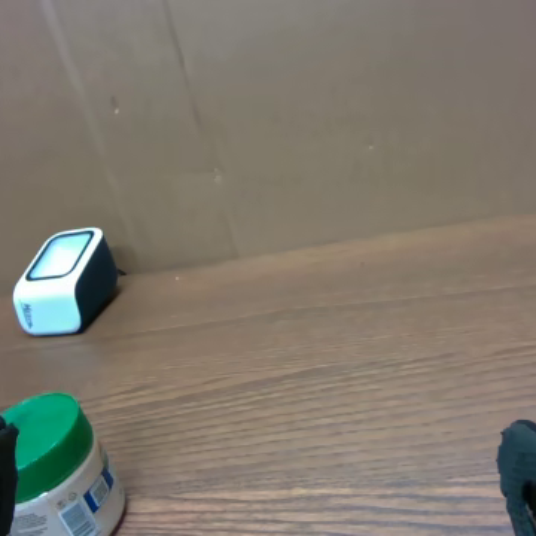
[request] Find the gripper displacement, left-right and up-down in the camera view, that aligns it with the jar. [centimeters]
[reply] 11.5 cm left; 16.4 cm down
[request] Determine the axial distance between the fingertips and the jar. [centimeters]
[reply] about 12.3 cm
